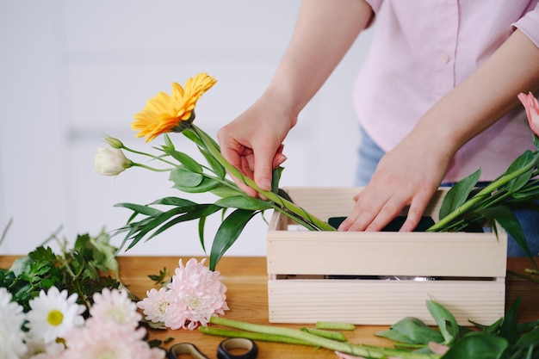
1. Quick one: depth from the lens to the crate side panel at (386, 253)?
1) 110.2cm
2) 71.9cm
1
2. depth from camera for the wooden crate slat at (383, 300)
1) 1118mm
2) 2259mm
1
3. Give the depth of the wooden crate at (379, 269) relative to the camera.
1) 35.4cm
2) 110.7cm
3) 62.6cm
2
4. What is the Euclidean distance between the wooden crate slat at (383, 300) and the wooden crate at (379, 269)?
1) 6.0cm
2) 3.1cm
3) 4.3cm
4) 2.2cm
3
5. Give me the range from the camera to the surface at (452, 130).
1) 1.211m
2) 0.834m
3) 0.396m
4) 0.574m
1
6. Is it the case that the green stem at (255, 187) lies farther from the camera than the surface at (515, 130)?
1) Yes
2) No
2
